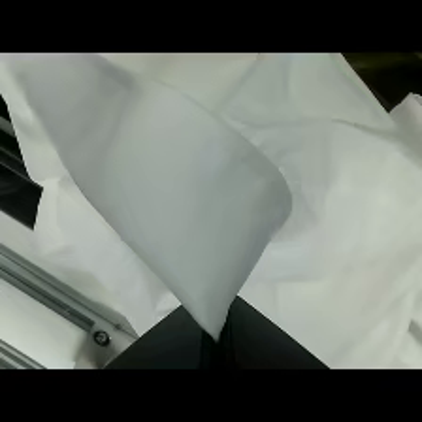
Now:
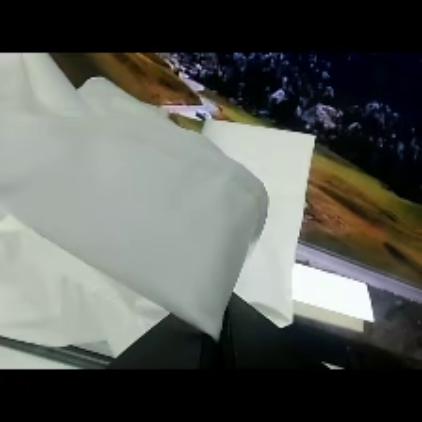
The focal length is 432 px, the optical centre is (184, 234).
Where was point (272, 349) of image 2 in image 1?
on the gripper
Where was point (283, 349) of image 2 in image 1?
on the gripper
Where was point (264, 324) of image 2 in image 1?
on the gripper
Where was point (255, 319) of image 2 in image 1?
on the gripper
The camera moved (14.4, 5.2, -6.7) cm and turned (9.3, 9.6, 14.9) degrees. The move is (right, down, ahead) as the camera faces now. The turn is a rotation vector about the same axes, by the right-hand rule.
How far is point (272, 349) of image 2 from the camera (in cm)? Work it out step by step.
Match in image 1: it moves with the camera, so can't triangulate
Depth ≈ 11.6 cm
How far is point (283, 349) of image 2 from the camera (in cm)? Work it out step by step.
Match in image 1: it moves with the camera, so can't triangulate
Depth ≈ 11.6 cm
